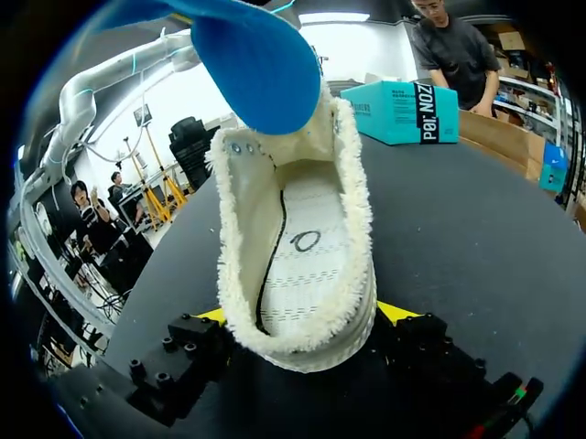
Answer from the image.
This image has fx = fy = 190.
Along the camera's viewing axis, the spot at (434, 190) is 20 cm out.
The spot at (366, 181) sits 25 cm from the camera.
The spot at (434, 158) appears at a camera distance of 28 cm.
